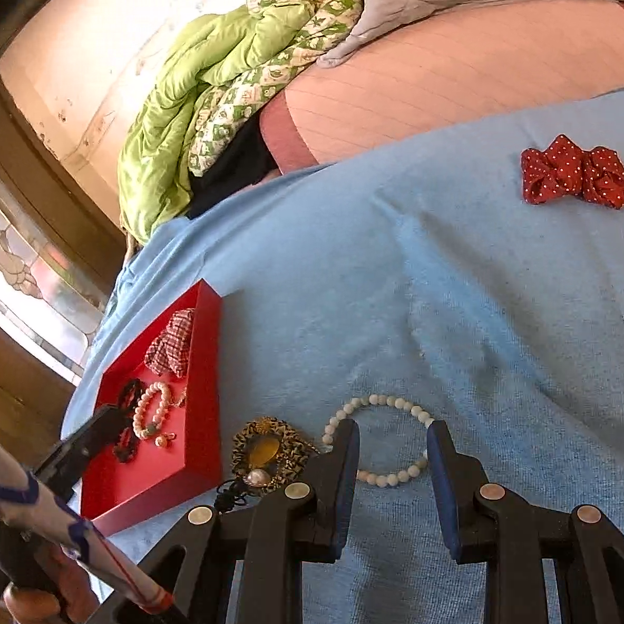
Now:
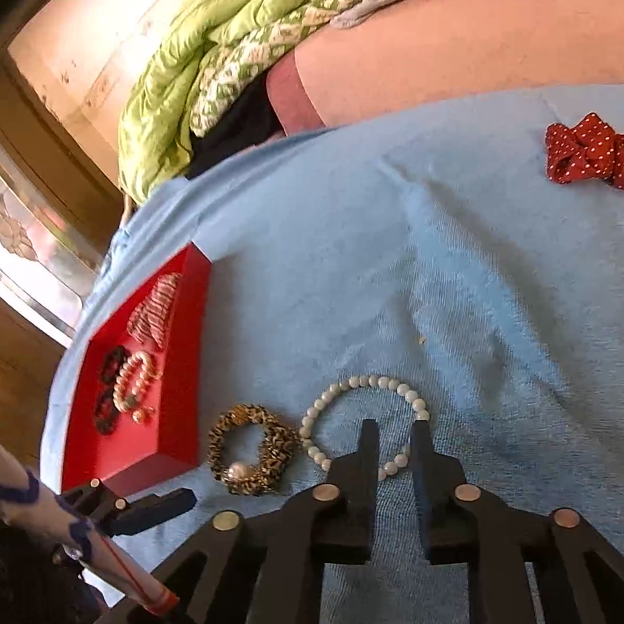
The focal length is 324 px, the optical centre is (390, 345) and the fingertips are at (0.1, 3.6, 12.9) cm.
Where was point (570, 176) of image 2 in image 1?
[543, 197]
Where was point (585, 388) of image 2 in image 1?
[567, 379]
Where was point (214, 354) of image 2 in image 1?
[231, 381]
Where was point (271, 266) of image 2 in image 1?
[278, 298]
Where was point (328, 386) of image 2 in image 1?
[342, 404]
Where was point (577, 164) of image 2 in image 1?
[548, 185]
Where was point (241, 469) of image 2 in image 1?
[259, 476]
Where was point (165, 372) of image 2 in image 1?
[186, 399]
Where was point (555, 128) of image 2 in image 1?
[528, 153]
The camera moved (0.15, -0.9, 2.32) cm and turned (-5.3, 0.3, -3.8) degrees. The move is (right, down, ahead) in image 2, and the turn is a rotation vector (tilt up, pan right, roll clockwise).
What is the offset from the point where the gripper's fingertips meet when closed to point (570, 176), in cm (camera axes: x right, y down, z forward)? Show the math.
In image 1: (543, 197)
Lens distortion: too large to triangulate
Depth ≈ 16.8 cm
Right of the camera ≈ 11.9 cm
Down from the camera ≈ -11.1 cm
From the fingertips = (right, down, depth) - fingertips = (11.9, -11.1, 16.8) - (0.1, 3.6, 12.9) = (11.8, -14.7, 3.9) cm
Between the fingers? no
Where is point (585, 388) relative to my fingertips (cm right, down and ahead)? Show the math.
In image 1: (567, 379)
Lens distortion: significant, but it mostly cancels in the depth
With the camera's turn undone = (567, 379) rotated by (5.3, -0.3, 3.8) degrees = (562, 360)
Shift in y = 360 - 388 = -28 px
Pixels from centre = 360 - 345 = 15 px
Depth = (focal length · move down - pixels from centre · move ahead) / shift = (324 · (-0.9) - 15 · 2.32) / (-28) = (-291.6 - 34.8) / (-28) = -326.4 / (-28) = 11.7 cm
Right of the camera ≈ 8.2 cm
Down from the camera ≈ 1.8 cm
From the fingertips = (right, down, depth) - fingertips = (8.2, 1.8, 11.7) - (0.1, 3.6, 12.9) = (8.1, -1.8, -1.2) cm
Between the fingers? no
